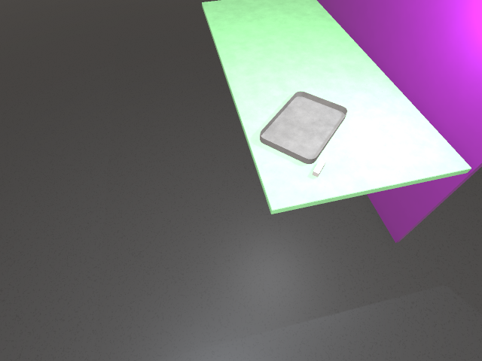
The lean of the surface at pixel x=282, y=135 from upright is 90 deg.
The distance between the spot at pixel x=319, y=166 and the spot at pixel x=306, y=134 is 18.8 centimetres.
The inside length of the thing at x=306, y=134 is 34.8 centimetres.
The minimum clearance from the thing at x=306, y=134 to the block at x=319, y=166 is 1.4 centimetres.
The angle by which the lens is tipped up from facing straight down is 36 deg.
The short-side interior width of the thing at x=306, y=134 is 24.1 centimetres.
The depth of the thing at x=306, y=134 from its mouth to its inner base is 2.8 centimetres.
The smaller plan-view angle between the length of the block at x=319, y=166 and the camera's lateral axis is 58 deg.
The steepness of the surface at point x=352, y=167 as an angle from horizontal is 0 deg.
